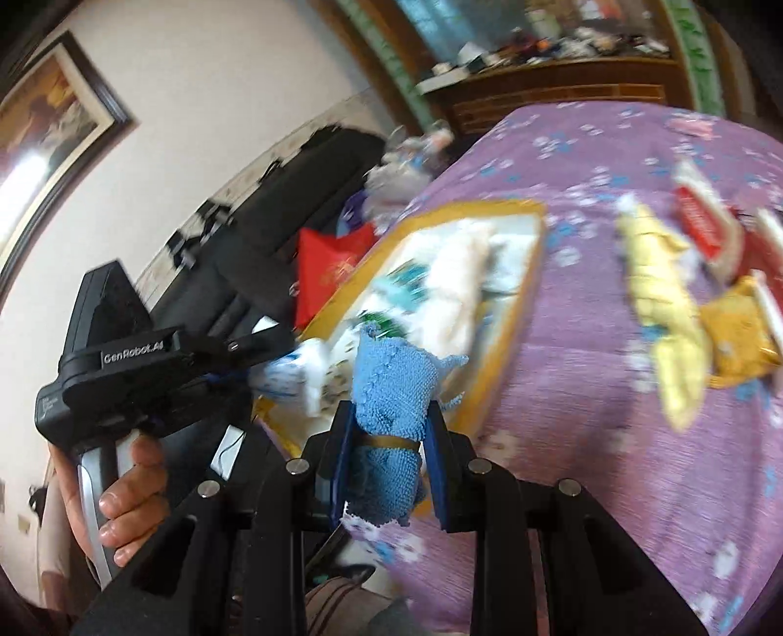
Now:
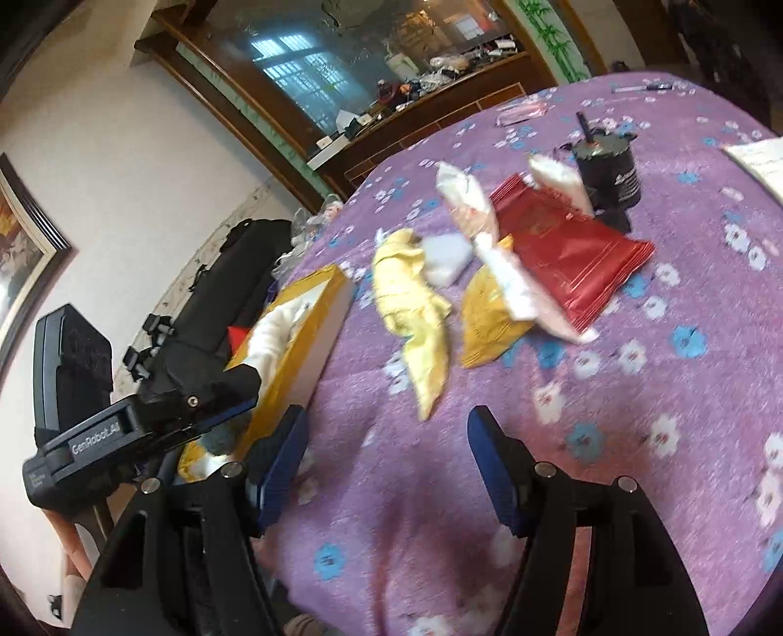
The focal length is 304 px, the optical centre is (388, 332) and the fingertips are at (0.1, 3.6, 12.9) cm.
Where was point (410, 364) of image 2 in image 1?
[662, 364]
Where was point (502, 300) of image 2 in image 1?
[775, 347]
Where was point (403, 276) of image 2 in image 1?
[665, 262]
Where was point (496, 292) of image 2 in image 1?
[767, 335]
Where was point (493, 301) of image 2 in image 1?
[764, 342]
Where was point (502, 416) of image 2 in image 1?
[745, 450]
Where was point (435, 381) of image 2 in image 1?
[691, 395]
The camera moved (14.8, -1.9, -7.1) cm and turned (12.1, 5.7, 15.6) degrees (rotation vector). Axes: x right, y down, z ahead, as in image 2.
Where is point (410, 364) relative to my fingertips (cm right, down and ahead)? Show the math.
Same point in image 1: (662, 364)
Lens distortion: too large to triangulate
Estimated depth ~ 21.8 cm
Right of the camera = (x - centre x) * depth / focal length = (410 - 388) * 21.8 / 304 = 1.6 cm
Down from the camera = (y - centre y) * depth / focal length = (364 - 332) * 21.8 / 304 = 2.3 cm
Offset = (right, down, depth) - fingertips = (1.6, 2.3, 21.8) - (0.1, 3.6, 12.9) = (1.5, -1.3, 8.9) cm
Would closing now pinch that exact spot? no
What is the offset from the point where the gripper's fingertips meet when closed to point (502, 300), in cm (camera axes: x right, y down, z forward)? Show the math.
Same point in image 1: (775, 347)
Lens distortion: too large to triangulate
Estimated depth ~ 15.4 cm
Right of the camera ~ 6.2 cm
Down from the camera ~ -1.7 cm
Offset = (right, down, depth) - fingertips = (6.2, -1.7, 15.4) - (0.1, 3.6, 12.9) = (6.1, -5.3, 2.5) cm
Would closing now pinch that exact spot? no
